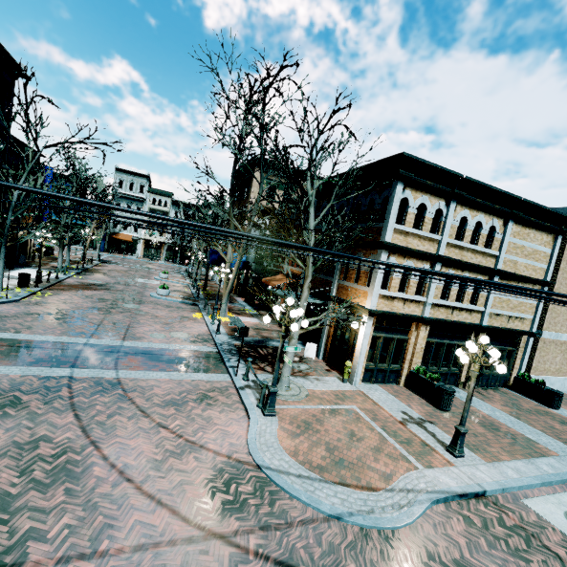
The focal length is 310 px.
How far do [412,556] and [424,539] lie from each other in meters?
0.58

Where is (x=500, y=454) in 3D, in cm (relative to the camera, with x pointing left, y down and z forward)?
(-693, 548, 991)

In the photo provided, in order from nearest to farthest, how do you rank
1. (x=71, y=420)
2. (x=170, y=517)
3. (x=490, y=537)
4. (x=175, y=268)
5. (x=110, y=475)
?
1. (x=170, y=517)
2. (x=110, y=475)
3. (x=490, y=537)
4. (x=71, y=420)
5. (x=175, y=268)

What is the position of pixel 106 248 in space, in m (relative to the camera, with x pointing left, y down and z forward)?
(30.10, -5.98, 51.33)

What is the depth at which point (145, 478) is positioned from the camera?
20.4 feet

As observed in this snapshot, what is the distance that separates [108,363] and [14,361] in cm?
271

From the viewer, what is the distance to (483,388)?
54.1 ft

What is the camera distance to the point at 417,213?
13.4m

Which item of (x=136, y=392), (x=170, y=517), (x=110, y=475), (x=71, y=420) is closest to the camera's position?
(x=170, y=517)

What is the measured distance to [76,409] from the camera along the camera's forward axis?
26.1 feet

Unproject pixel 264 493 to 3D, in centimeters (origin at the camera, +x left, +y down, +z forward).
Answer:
(41, 449, 649)

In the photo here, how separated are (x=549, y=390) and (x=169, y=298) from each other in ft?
78.0

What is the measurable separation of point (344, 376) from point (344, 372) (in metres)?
0.16

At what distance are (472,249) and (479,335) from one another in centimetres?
439

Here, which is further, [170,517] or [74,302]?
[74,302]

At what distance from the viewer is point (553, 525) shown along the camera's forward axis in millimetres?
7324

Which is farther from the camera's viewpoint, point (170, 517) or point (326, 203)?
point (326, 203)

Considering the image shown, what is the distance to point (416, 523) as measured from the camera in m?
6.52

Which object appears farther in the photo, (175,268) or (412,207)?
(175,268)

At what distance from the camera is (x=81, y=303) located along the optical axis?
18.0m

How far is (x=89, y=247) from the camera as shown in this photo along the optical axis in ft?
167

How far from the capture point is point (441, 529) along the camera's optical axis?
650 centimetres

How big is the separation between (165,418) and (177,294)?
774 inches
